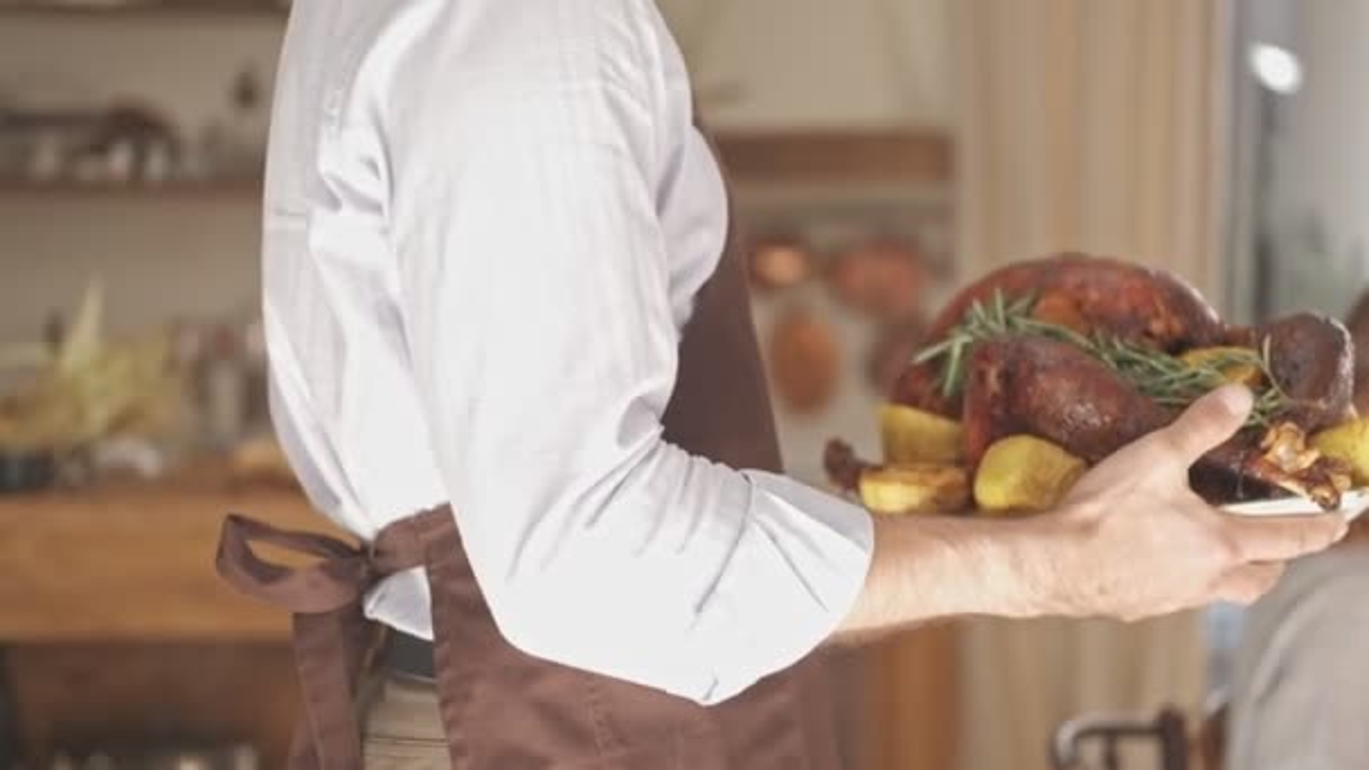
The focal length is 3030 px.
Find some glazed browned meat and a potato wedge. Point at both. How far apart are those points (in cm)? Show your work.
Glazed browned meat: at (1113, 399), depth ≈ 183.3 cm
Potato wedge: at (915, 489), depth ≈ 189.8 cm
Difference across the image ≈ 12.8 cm
Depth difference = 189.8 − 183.3 = 6.5 cm
Distance = √(difference across the image² + depth difference²) = √(12.8² + 6.5²) = 14.4 cm
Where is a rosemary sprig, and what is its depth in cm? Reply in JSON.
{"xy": [1108, 352], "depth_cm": 193.2}
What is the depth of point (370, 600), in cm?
199.3
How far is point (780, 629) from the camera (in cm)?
175.3
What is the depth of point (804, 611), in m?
1.757
